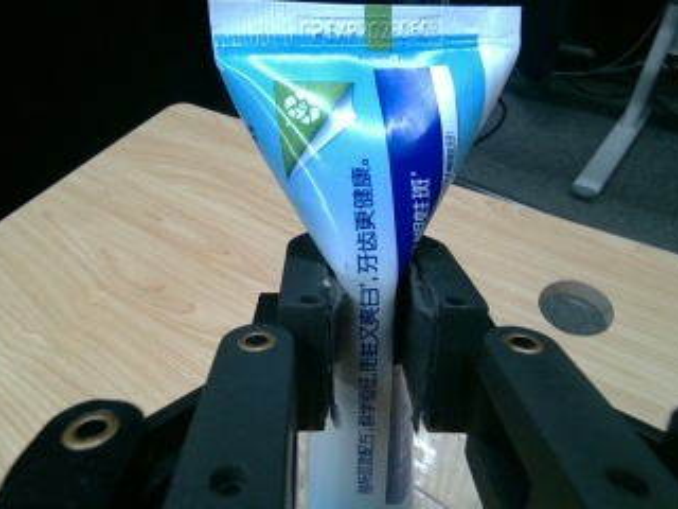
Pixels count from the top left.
How much farther from the camera is point (x=518, y=130) than the tube at (x=376, y=160)? Answer in millimeters. Roughly is fine. Answer in JSON. Answer: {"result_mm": 1433}
How much farther from the camera is point (x=166, y=124) than point (x=26, y=382)? Answer in millimeters. Roughly is fine. Answer in JSON. Answer: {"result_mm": 236}
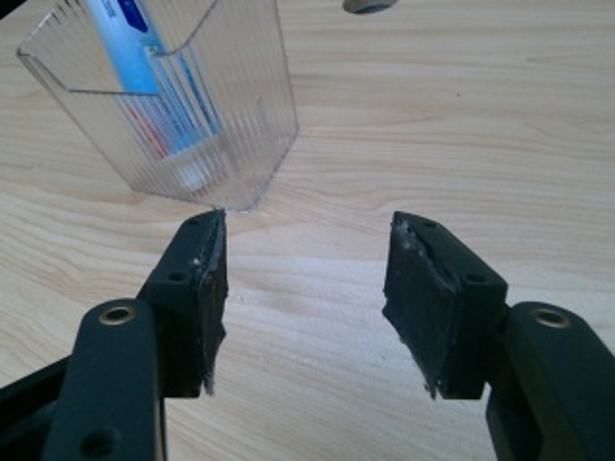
How much farther from the camera is point (x=83, y=183) than point (x=22, y=387)? Answer in millimeters. Roughly is fine. Answer in JSON. Answer: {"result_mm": 234}
How much farther from the camera is point (x=333, y=31) than point (x=260, y=206)? Answer in millimeters. Roughly is fine. Answer in JSON. Answer: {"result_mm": 105}
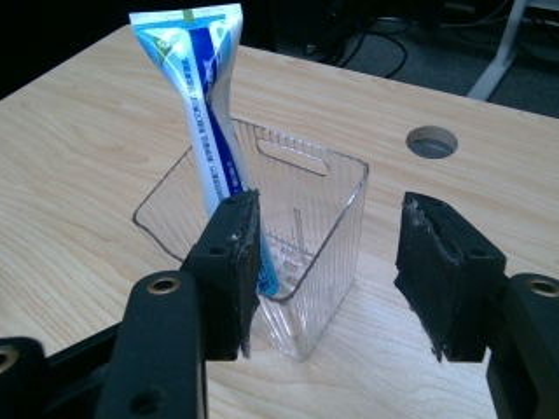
How much farther from the camera is point (x=393, y=60) than point (x=421, y=163)? Answer in millimeters. Roughly is fine. Answer in JSON. Answer: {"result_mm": 1219}
How much farther from the camera is point (x=441, y=98) than point (x=217, y=84)? Answer in millimeters. Roughly is fine. Answer in JSON. Answer: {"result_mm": 202}
